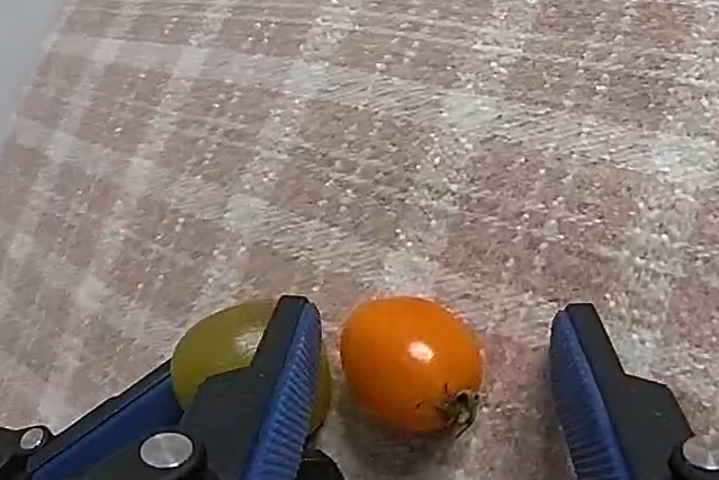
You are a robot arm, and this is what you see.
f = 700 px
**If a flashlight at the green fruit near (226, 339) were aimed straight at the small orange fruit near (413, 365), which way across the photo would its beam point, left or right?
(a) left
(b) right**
b

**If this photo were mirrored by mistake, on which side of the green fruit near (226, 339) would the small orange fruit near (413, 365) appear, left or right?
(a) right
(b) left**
b

